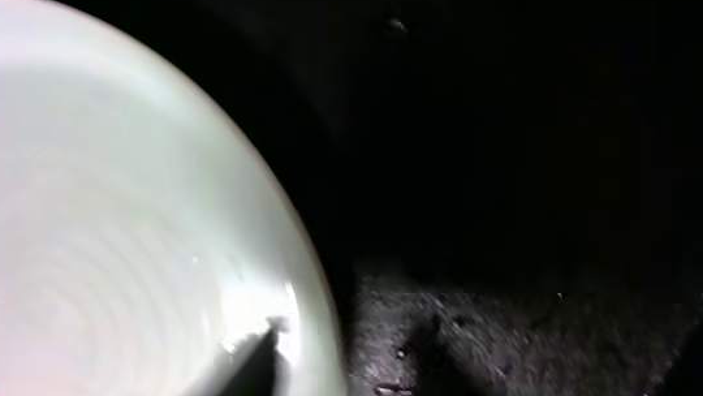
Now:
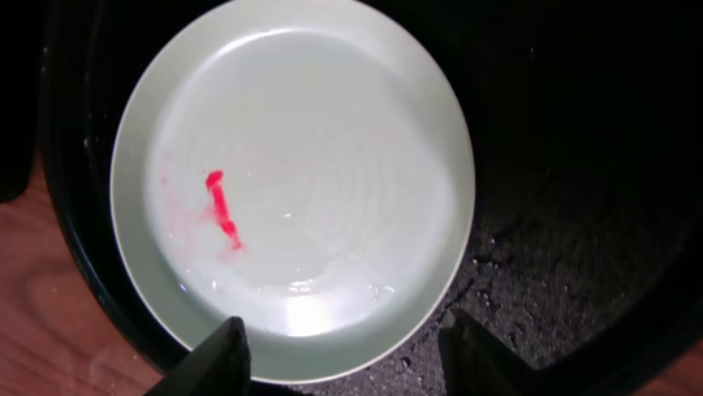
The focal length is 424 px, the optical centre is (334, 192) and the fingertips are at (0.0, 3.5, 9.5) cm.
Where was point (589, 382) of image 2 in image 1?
out of view
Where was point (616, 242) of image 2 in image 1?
[590, 329]
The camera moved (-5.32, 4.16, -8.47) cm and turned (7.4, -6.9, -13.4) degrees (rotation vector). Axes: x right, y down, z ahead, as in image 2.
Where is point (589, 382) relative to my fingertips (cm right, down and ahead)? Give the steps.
Same point in image 1: out of view, so can't triangulate
Depth ≈ 17.3 cm
Right of the camera ≈ 10.5 cm
Down from the camera ≈ 7.9 cm
Offset = (right, down, depth) − fingertips = (10.5, 7.9, 17.3) − (0.0, 3.5, 9.5) = (10.5, 4.4, 7.8) cm
Would closing now pinch that exact spot? no
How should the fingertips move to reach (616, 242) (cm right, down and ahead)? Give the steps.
Same point in image 1: (590, 329)
Lens distortion: small
Corrected for the turn = (590, 329) rotated by (-7.4, 6.9, 13.4) degrees = (632, 479)
Parallax in y = 479 − 242 = 237 px
Pixels from centre = 479 − 192 = 287 px
Depth = (focal length × move down − pixels from centre × move ahead) ÷ parallax = (424 × 4.16 − 287 × (-8.47)) ÷ 237 = (1763.84 − (-2430.89)) ÷ 237 = 4194.73 ÷ 237 = 17.7 cm
Right of the camera = (x − centre x) × depth ÷ focal length = (616 − 334) × 17.7 ÷ 424 = 11.8 cm
Down from the camera = (y − centre y) × depth ÷ focal length = (242 − 192) × 17.7 ÷ 424 = 2.1 cm
Offset = (right, down, depth) − fingertips = (11.8, 2.1, 17.7) − (0.0, 3.5, 9.5) = (11.8, -1.4, 8.2) cm
Would closing now pinch that exact spot? no
